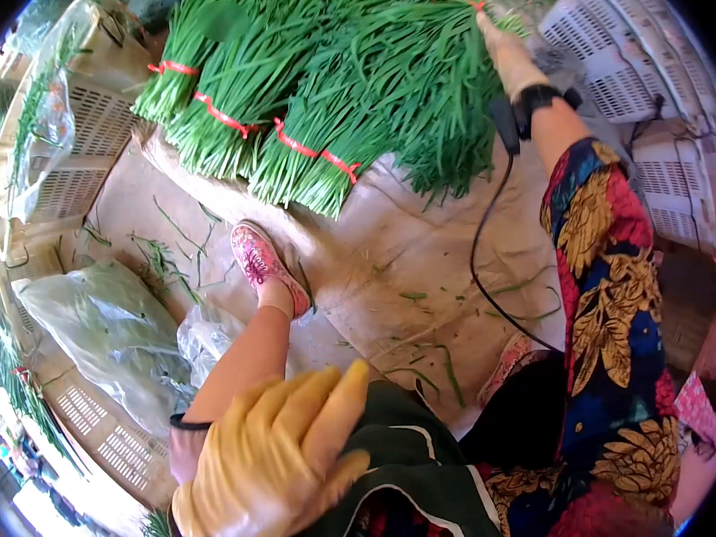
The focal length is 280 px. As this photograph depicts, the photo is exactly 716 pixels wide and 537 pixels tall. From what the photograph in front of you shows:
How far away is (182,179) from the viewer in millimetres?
534

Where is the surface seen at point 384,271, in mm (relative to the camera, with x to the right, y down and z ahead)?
(57, 5, 590)

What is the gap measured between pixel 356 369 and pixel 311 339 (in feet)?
1.650

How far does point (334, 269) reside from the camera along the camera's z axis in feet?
1.790

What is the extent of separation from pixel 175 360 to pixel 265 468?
0.636 meters

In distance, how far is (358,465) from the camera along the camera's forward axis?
14.4 centimetres

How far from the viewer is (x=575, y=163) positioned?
0.160m

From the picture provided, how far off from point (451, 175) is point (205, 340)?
603 millimetres

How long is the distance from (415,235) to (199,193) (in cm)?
50.6

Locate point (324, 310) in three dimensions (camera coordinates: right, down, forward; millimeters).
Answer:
(-73, 92, 601)

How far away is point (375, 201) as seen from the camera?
571 millimetres

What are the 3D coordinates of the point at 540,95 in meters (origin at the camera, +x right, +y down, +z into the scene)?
(0.189, -0.179, 0.194)

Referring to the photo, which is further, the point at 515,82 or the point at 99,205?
the point at 99,205

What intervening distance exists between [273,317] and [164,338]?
355mm

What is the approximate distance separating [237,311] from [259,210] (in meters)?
0.256

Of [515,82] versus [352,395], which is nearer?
[352,395]

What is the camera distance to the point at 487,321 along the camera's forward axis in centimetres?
62.2

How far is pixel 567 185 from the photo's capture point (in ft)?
0.560

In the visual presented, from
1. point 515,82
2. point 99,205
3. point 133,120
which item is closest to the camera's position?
point 515,82

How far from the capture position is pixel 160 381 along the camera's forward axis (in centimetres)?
53.0

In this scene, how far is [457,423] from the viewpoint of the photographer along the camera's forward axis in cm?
69.1

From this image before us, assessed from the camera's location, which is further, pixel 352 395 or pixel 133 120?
pixel 133 120

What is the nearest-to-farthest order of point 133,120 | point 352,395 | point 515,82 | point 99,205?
point 352,395
point 515,82
point 133,120
point 99,205
